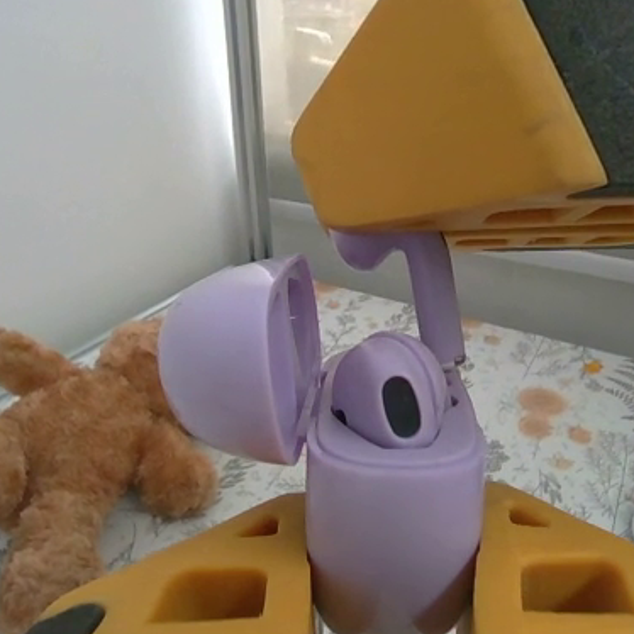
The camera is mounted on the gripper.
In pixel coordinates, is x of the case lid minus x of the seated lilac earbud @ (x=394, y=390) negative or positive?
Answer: negative
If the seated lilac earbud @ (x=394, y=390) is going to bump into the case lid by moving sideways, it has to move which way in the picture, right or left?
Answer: left
